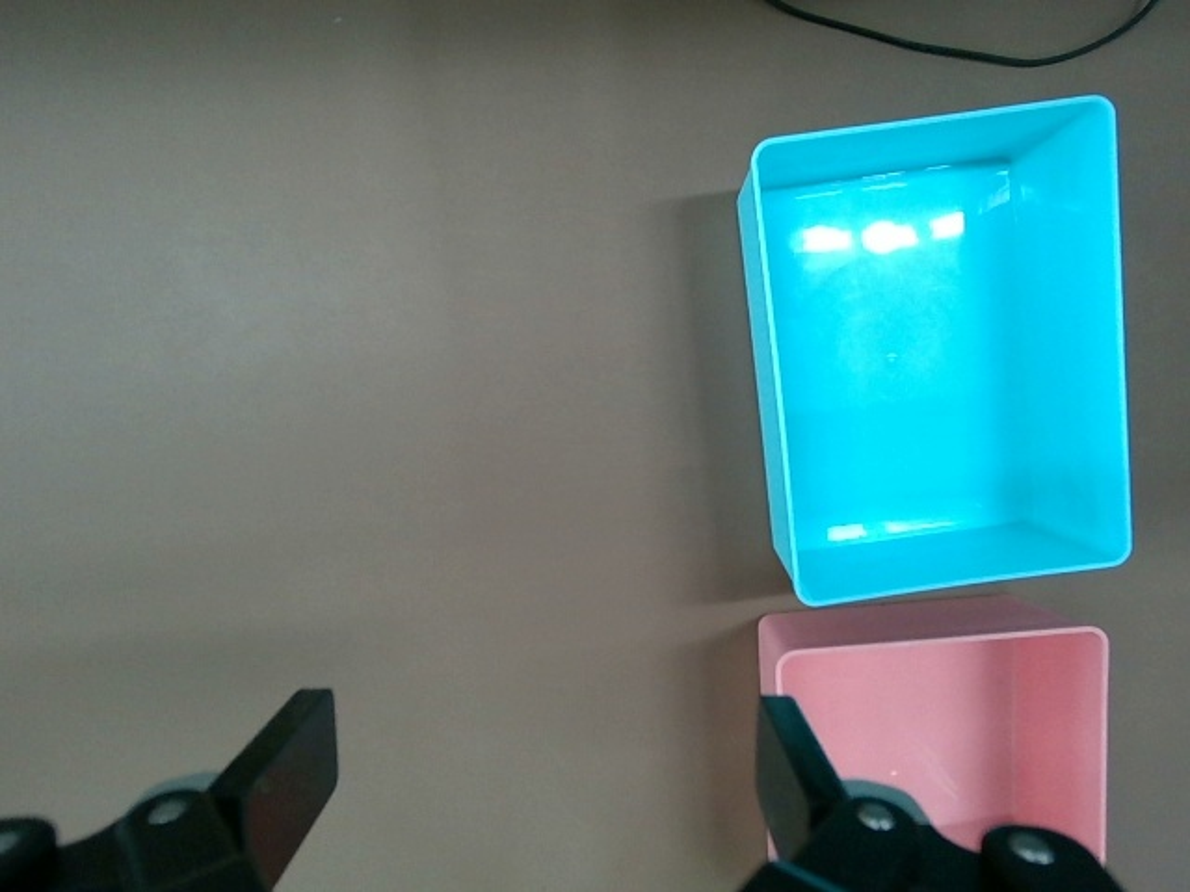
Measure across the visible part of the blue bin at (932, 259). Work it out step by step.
True size ≈ 32.1 cm
Opposite edges: (921, 119), (970, 581)
Size in the image = √((970 − 921)² + (581 − 119)²) = 465 px
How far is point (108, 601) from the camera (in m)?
0.605
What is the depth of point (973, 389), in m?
0.591
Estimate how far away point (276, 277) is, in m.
0.575
